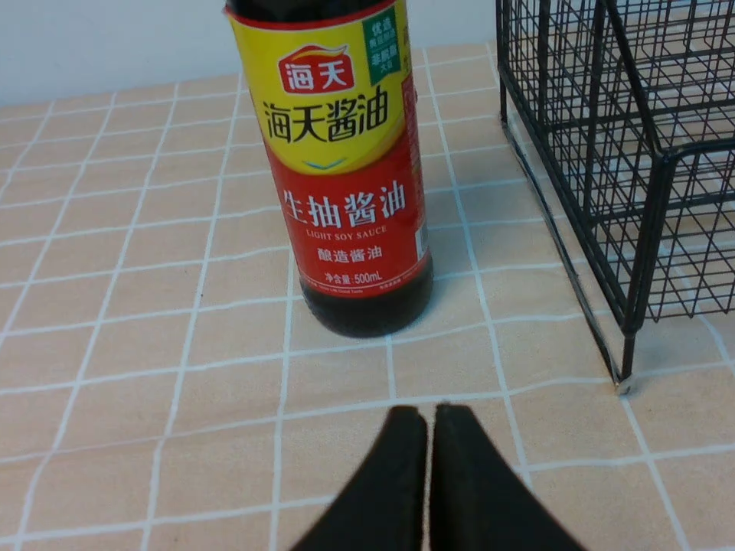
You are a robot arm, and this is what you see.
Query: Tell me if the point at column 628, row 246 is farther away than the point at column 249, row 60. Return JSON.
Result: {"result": true}
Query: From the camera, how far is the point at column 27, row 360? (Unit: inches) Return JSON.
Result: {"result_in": 13.0}
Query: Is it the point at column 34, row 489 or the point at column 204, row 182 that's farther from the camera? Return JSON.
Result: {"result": "point at column 204, row 182"}
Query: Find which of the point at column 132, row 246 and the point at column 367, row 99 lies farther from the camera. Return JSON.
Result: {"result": "point at column 132, row 246"}
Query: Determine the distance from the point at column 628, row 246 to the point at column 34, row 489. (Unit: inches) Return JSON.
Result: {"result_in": 10.5}
